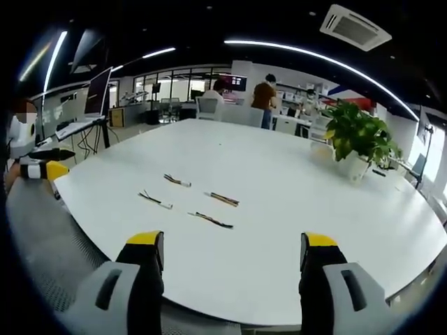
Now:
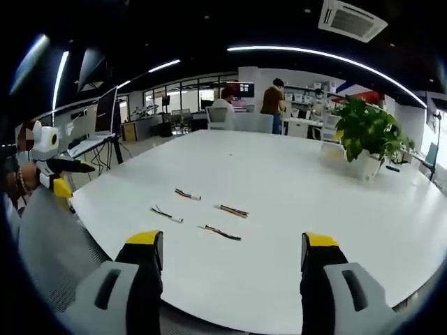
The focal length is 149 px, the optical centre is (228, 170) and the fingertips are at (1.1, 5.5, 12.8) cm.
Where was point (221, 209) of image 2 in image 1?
[212, 197]
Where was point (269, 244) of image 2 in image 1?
[261, 234]
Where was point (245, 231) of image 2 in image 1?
[237, 219]
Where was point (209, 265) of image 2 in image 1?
[201, 253]
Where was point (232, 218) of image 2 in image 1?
[223, 206]
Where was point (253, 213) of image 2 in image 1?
[244, 203]
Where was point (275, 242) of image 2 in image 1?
[267, 232]
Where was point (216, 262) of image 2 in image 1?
[208, 250]
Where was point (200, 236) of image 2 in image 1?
[191, 223]
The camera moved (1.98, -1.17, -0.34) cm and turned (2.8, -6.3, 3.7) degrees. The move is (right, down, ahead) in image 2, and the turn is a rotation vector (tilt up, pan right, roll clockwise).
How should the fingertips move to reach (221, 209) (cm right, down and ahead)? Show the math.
In image 1: (212, 197)
Lens distortion: small
Corrected for the turn = (212, 197) rotated by (-2.8, 6.3, -3.7) degrees = (230, 205)
Shift in x = 230 - 221 = 9 px, too small to triangulate
Depth ~ 33.4 cm
Right of the camera ~ -1.6 cm
Down from the camera ~ 9.0 cm
Offset = (right, down, depth) - fingertips = (-1.6, 9.0, 33.4) - (1.1, 5.5, 12.8) = (-2.7, 3.5, 20.6) cm
Would the fingertips close on that exact spot? no
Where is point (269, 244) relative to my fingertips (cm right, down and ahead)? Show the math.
In image 1: (261, 234)
Lens distortion: too large to triangulate
Depth ~ 23.9 cm
Right of the camera ~ 7.5 cm
Down from the camera ~ 13.5 cm
Offset = (right, down, depth) - fingertips = (7.5, 13.5, 23.9) - (1.1, 5.5, 12.8) = (6.4, 8.0, 11.1) cm
Would the fingertips close on that exact spot? no
